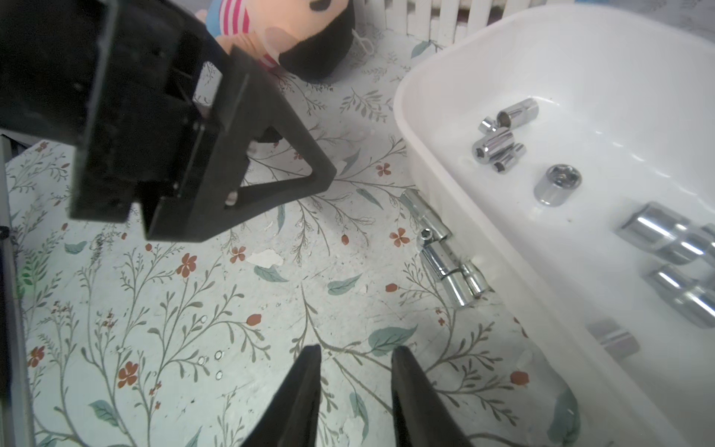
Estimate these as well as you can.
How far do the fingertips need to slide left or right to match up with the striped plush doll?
2.3 inches to the left
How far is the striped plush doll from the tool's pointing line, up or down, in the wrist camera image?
5.1 inches up
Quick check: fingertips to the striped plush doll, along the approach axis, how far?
8.8 inches
